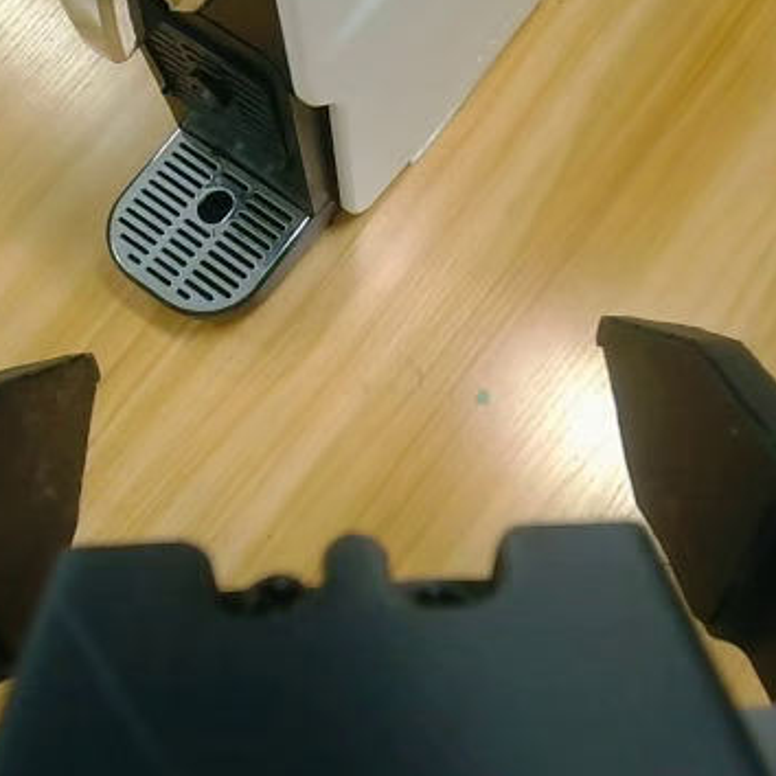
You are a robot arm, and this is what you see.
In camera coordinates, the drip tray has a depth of 311 millimeters.
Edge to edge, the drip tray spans 85 millimeters.
